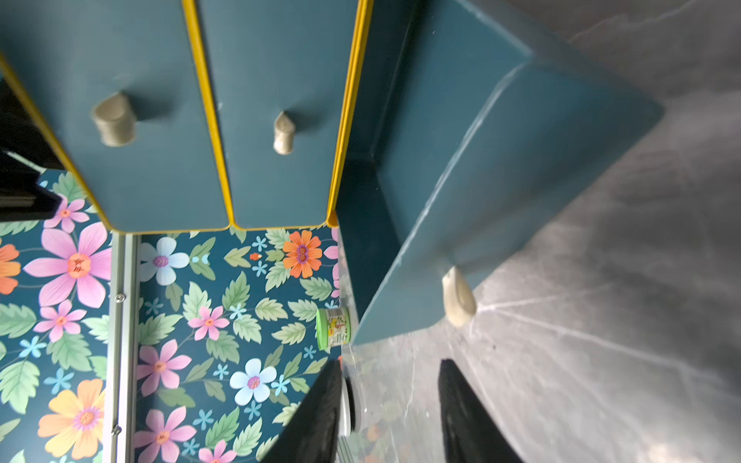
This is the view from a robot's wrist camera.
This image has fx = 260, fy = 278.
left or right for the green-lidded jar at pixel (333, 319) left
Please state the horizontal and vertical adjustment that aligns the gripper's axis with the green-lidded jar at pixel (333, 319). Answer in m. left by 0.089 and down by 0.262
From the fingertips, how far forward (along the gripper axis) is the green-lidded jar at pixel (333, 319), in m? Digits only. 0.286
